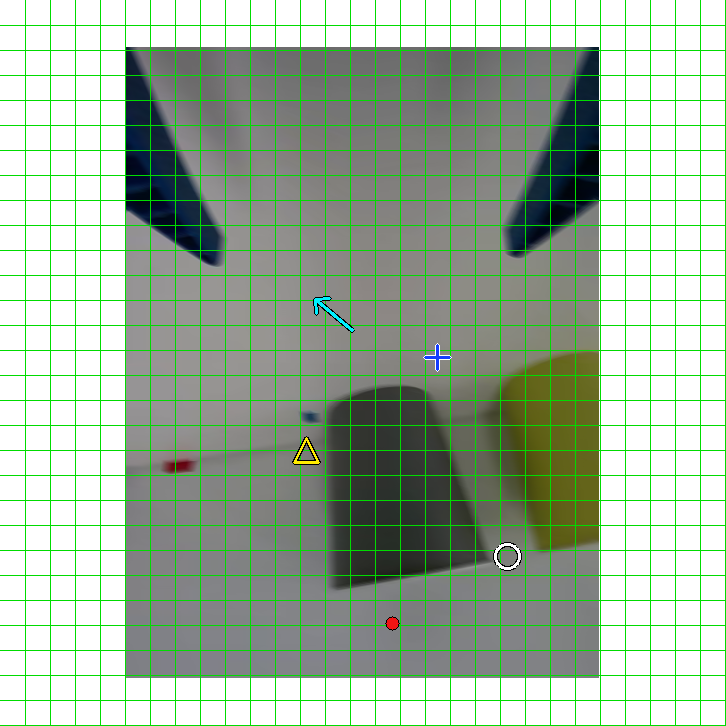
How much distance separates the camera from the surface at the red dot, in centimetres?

about 52.7 centimeters

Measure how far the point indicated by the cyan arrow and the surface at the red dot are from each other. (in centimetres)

about 46.0 centimeters

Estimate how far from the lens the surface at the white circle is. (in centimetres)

about 56.4 centimeters

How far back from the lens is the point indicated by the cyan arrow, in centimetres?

about 34.6 centimeters

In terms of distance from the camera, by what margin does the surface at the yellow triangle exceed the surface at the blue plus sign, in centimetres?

about 19.2 centimeters

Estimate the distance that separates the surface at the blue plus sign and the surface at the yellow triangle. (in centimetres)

about 31.3 centimeters

